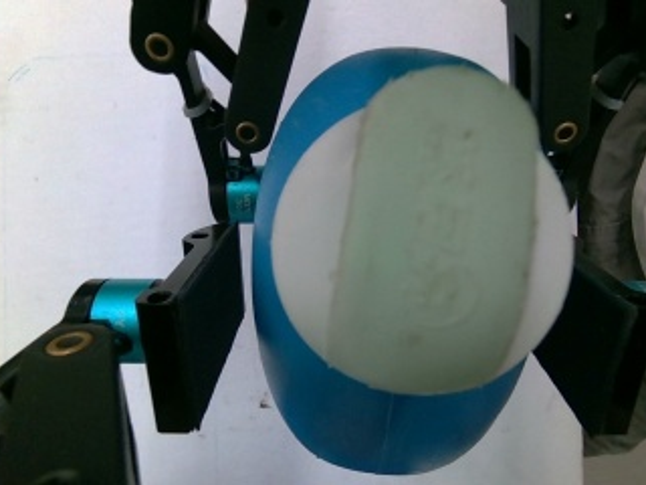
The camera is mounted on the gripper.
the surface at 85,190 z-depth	0.374m
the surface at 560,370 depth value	0.086m
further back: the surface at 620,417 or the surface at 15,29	The surface at 15,29
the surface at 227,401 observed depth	0.361m
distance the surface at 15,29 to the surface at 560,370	0.478m
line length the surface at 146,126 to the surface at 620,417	0.381m
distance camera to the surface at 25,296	0.376m
